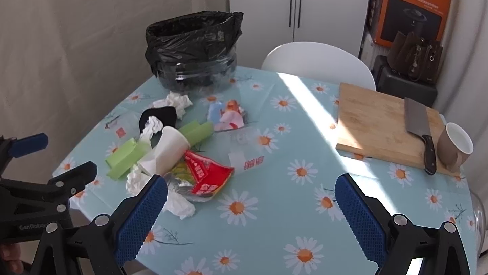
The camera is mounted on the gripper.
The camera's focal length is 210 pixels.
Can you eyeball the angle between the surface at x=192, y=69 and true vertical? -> Approx. 13°
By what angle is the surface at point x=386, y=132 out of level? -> Approx. 1°
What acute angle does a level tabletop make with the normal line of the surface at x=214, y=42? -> Approx. 1°
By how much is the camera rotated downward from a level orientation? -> Approx. 46°
